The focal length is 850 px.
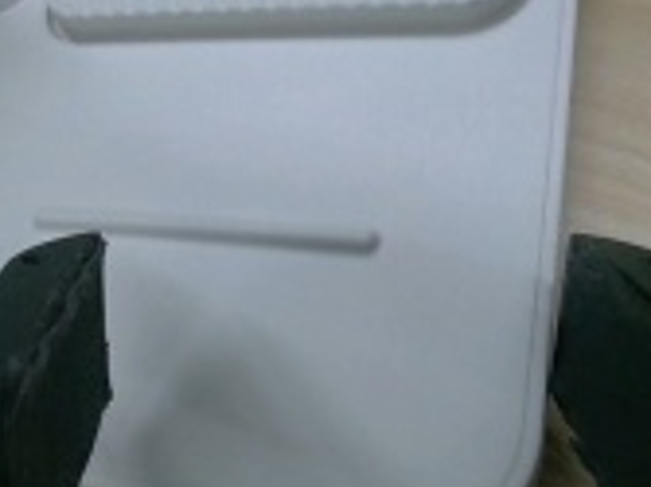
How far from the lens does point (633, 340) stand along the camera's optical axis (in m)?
0.079

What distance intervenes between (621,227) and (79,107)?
0.086m

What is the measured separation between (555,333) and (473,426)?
14 mm

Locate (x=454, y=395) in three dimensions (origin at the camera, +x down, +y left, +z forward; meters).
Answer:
(0.016, -0.014, 0.094)

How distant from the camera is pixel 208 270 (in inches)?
4.22

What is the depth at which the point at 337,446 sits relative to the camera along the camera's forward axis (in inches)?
3.68

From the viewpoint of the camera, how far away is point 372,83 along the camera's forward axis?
12.1 cm

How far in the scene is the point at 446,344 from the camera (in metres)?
0.096

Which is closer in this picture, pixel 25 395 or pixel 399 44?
pixel 25 395

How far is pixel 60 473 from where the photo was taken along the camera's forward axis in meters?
0.075

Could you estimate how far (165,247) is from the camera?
11.2cm

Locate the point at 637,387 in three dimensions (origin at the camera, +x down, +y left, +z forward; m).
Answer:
(0.013, -0.028, 0.079)

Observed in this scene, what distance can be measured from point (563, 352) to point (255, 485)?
0.036 metres

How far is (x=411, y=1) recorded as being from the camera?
0.399ft

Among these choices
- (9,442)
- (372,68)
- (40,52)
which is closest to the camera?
(9,442)

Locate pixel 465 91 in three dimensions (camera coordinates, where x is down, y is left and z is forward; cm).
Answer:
(-2.0, -1.9, 11.5)

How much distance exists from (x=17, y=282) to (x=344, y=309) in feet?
0.124

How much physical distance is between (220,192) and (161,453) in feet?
0.122

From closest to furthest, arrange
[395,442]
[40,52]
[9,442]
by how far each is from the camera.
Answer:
[9,442] → [395,442] → [40,52]

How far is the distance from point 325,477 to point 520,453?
0.068 ft

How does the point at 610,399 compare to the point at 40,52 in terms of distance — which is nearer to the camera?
the point at 610,399

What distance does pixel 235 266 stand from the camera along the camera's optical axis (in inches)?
4.18

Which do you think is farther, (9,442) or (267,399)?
(267,399)
